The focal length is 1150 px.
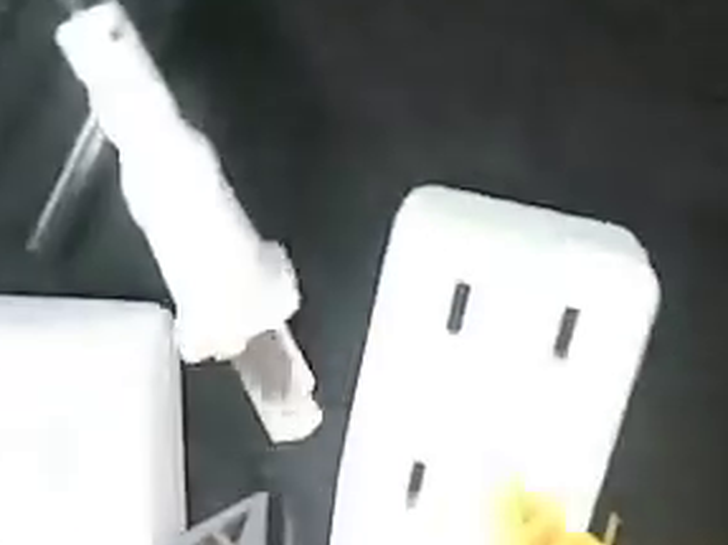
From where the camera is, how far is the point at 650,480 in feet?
0.503

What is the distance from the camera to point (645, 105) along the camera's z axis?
0.471ft

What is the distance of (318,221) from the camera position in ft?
0.493

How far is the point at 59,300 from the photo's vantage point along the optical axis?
0.147 metres

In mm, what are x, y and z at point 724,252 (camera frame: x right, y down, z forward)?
(45, -2, 146)

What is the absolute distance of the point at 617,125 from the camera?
144 mm

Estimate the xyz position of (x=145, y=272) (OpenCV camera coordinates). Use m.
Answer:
(-0.029, 0.000, 0.154)

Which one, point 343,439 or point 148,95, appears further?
point 343,439

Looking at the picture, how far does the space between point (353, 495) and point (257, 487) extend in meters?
0.021

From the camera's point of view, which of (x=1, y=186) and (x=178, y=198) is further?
(x=1, y=186)

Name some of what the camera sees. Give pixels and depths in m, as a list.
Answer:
- white square adapter [36, 460]: 0.130 m

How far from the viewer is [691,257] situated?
0.482 feet

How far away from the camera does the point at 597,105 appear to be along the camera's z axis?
5.67 inches

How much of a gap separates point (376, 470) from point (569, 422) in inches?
0.96

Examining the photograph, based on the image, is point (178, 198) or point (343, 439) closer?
point (178, 198)

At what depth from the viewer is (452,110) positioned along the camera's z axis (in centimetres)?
14.6

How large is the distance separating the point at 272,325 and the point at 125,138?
0.028m
